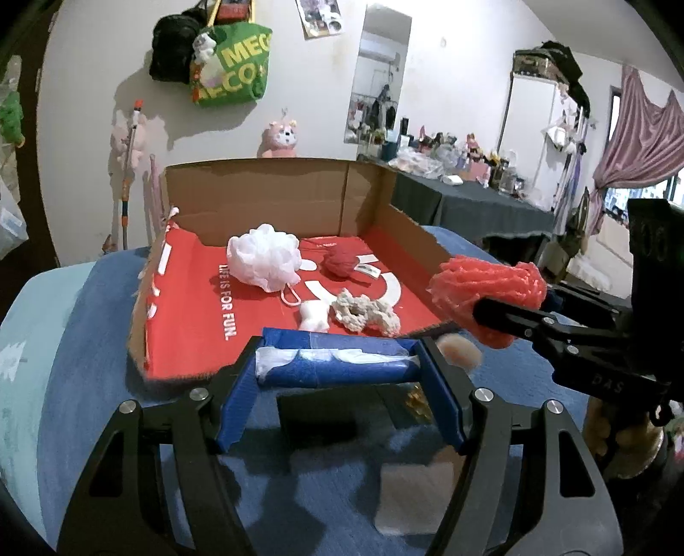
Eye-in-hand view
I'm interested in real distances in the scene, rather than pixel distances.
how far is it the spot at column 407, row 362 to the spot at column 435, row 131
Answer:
About 1721 mm
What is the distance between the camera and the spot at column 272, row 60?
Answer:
About 894 mm
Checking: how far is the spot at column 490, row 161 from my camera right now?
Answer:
About 1498 mm
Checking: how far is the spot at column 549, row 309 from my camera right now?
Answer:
About 143 mm
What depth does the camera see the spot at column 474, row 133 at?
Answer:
About 1533 mm
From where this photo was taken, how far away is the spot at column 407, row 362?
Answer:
About 110 mm
